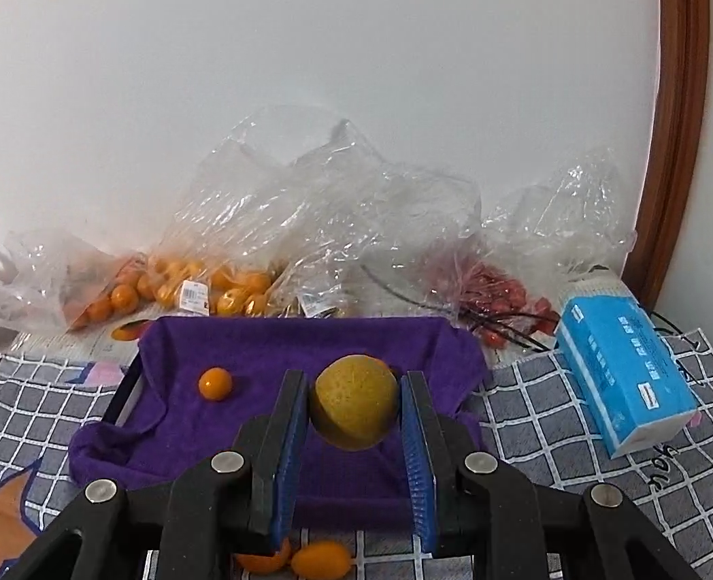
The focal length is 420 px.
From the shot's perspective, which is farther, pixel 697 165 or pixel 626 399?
pixel 697 165

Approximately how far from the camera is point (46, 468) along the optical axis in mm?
309

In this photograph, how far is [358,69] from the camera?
17.43 inches

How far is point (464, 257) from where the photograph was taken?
1.324ft

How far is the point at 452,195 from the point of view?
361 mm

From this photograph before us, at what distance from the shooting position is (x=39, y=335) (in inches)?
18.95

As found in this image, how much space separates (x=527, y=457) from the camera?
0.32 metres

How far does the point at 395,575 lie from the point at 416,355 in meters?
0.22

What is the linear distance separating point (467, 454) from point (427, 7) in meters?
0.48

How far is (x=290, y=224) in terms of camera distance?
0.48 m

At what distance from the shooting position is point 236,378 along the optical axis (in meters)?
0.41

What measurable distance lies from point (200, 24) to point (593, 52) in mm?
490

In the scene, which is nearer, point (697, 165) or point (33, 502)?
point (33, 502)

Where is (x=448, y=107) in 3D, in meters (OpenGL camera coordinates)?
(0.112, 0.220, -0.466)

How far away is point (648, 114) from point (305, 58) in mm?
470

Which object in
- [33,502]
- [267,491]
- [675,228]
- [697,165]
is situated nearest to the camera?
[267,491]

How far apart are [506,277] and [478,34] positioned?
0.964 ft

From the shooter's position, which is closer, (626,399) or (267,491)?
(267,491)

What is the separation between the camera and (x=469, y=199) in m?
0.36

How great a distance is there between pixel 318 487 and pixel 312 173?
0.34 m

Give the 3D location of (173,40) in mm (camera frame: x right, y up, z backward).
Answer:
(-224, 304, -413)

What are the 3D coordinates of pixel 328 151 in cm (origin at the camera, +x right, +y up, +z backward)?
(-3.2, 16.2, -47.4)

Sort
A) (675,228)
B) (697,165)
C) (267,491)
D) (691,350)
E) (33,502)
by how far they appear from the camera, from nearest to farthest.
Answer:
(267,491) → (33,502) → (691,350) → (697,165) → (675,228)
